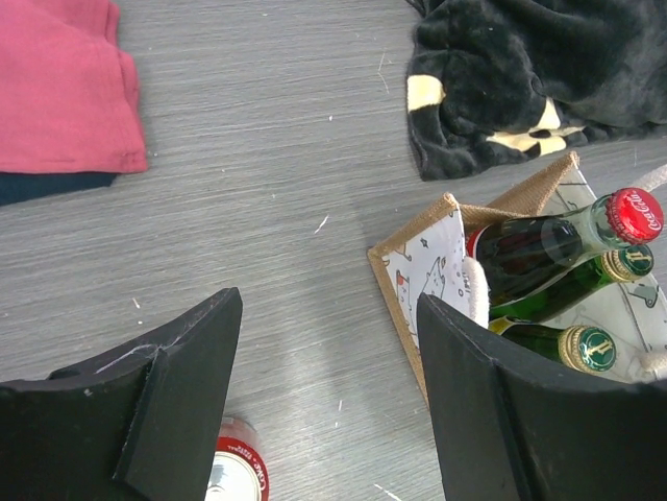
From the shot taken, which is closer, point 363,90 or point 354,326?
point 354,326

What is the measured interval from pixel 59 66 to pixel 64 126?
0.054 metres

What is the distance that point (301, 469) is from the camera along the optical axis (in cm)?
35.4

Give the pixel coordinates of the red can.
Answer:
(238, 475)

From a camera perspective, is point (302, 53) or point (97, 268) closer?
point (97, 268)

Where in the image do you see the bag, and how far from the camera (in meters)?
(417, 271), 0.352 meters

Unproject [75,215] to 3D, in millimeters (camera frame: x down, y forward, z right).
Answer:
(-33, 366, -234)

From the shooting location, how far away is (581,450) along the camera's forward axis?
5.6 cm

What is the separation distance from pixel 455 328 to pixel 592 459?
52 millimetres

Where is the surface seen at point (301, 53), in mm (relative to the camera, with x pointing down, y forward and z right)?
(-225, 460, -37)

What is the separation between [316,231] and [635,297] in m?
0.274

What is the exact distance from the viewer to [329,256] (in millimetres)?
408

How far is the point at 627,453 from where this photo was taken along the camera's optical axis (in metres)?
0.048

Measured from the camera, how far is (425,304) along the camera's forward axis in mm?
134

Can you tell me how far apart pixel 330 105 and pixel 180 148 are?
167mm

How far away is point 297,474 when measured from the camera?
0.353 meters

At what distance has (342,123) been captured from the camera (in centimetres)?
44.8

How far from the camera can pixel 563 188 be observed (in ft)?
1.034

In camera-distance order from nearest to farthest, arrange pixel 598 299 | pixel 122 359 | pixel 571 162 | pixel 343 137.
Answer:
pixel 122 359 → pixel 571 162 → pixel 598 299 → pixel 343 137
